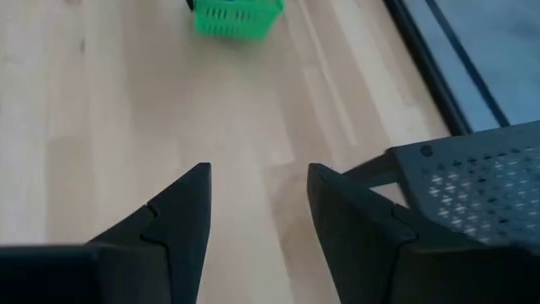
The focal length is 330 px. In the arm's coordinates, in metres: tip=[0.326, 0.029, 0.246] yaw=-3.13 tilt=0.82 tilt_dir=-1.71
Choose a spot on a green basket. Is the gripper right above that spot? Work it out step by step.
Green basket: pixel (240, 18)
Spot straight below the gripper: (204, 244)
Gap right in the picture ≈ 0.028 m
Gap up in the picture ≈ 0.259 m
Picture right, in the arm's axes = (cos(yaw), sin(yaw)) = (cos(-3.13), sin(-3.13)) = (-1.000, -0.012)
Picture up, in the arm's axes = (-sin(yaw), cos(yaw)) = (0.012, -1.000)
Move = gap right · picture right + gap up · picture up = 0.028 · (-1.000, -0.012) + 0.259 · (0.012, -1.000) = (-0.025, -0.259) m
New position = tip + move = (0.326, 0.029) + (-0.025, -0.259) = (0.301, -0.230) m
Length of the move = √((-0.025)² + (-0.259)²) = 0.260 m
Lined up (within 0.02 m)? 0.260 ≥ 0.02, so no
